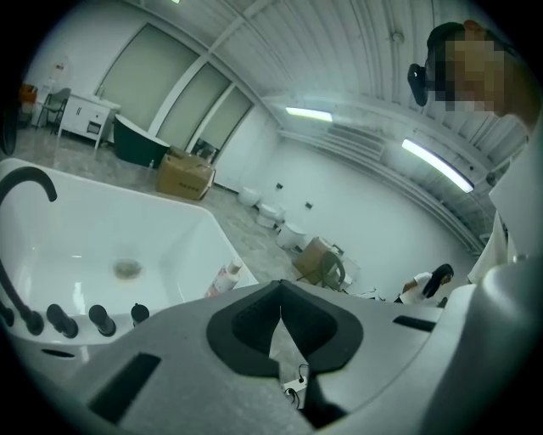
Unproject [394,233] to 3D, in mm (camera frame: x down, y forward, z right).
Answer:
(335, 2166, 2534)

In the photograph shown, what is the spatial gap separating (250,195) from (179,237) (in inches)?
117.65

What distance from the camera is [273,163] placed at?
4123 millimetres

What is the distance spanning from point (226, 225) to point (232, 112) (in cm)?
313.9

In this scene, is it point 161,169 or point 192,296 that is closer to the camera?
point 192,296

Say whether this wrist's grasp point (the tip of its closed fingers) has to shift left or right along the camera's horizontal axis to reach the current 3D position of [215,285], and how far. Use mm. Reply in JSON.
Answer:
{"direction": "left", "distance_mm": 182}

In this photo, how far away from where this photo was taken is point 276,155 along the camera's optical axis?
13.524 ft

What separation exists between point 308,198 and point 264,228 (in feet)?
4.601

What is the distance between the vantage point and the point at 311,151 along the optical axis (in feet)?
11.354

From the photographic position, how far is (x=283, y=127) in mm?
3612

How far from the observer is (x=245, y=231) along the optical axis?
92.32 inches

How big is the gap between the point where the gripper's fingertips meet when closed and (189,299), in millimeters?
916

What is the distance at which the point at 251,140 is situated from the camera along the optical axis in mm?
3575

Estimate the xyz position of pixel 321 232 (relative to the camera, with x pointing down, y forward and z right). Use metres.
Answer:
(0.360, 3.015, 1.121)

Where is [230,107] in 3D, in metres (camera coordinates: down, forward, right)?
(-2.967, 2.707, -1.231)

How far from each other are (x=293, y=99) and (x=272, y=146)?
1.873 metres

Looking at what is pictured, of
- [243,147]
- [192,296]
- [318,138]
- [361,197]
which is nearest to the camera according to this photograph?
[192,296]

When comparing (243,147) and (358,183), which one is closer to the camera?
(358,183)

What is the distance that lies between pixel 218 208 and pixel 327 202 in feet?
8.302

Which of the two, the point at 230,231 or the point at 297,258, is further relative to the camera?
the point at 297,258

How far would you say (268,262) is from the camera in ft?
6.289

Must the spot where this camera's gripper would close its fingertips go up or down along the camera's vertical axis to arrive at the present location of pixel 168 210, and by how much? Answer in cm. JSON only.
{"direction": "up", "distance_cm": 10.1}

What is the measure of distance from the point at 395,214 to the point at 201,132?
494.3cm

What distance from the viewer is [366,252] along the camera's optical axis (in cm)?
241.4

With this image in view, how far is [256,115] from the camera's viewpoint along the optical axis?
10.526ft

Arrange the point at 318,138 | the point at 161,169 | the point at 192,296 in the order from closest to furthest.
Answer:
the point at 192,296 → the point at 161,169 → the point at 318,138

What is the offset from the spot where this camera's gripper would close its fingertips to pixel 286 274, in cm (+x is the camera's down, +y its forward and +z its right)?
(85.2, 180.9, 15.4)
